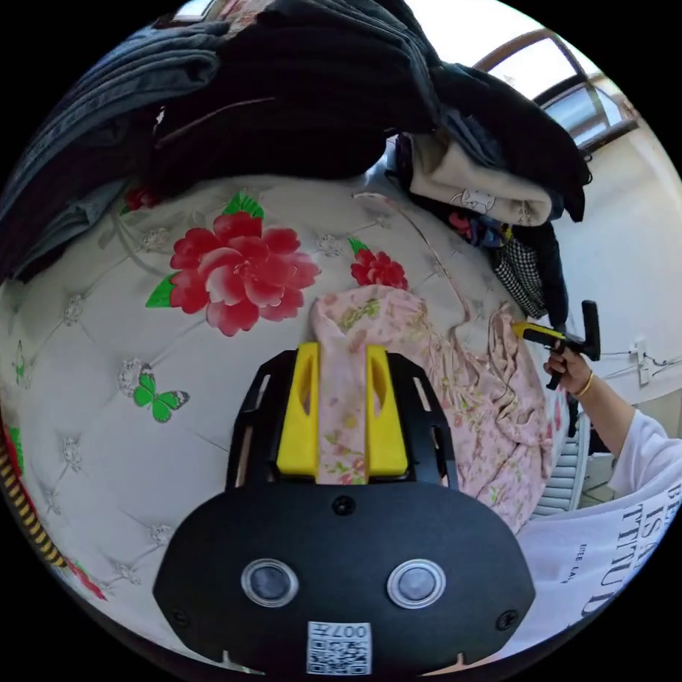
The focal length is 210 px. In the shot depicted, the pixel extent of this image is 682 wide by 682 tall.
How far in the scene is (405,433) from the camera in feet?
0.23

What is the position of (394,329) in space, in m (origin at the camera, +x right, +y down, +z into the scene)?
(0.064, -0.014, 0.243)

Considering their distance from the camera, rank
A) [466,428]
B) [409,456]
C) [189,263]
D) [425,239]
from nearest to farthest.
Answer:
1. [409,456]
2. [189,263]
3. [466,428]
4. [425,239]

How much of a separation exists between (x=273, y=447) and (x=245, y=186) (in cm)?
30.6

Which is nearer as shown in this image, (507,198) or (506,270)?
(507,198)

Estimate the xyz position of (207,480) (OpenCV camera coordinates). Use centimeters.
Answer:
(-11.0, 11.2, 12.5)

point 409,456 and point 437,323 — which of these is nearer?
point 409,456

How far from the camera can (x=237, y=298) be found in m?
0.18

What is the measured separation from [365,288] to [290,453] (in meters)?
0.21

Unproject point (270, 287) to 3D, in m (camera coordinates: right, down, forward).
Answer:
(-0.070, -0.053, 0.196)

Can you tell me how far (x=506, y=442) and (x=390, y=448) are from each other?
1.255 feet

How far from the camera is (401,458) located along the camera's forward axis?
2.46 inches

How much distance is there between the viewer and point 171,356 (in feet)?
0.47

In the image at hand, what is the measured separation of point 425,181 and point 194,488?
520 mm

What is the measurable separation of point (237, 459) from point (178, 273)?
0.19 meters

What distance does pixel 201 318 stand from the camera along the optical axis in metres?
0.16

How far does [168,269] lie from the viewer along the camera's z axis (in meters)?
0.16

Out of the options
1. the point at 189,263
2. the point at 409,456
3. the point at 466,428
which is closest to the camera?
the point at 409,456

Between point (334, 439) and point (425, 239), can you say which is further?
point (425, 239)

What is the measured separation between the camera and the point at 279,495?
4.7cm

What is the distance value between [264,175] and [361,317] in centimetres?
25.5

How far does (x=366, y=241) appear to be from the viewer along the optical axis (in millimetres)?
271

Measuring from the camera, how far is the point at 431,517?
0.131 feet
